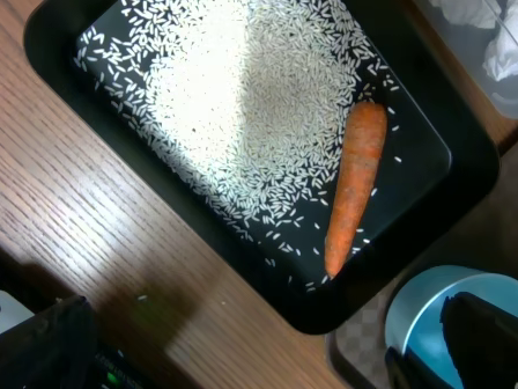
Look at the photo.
For someone facing the lens head-on, which arm, left or right, would have to reach across their body to touch the carrot?
a. left
b. right
=> b
Which direction of camera yaw, left or right, would take the carrot farther from the middle of the image?
a. right
b. left
=> b
If you covered the half of the photo that does show the part of the black tray at column 444, row 176, which half would stay visible, right or left?
a. right
b. left
=> b
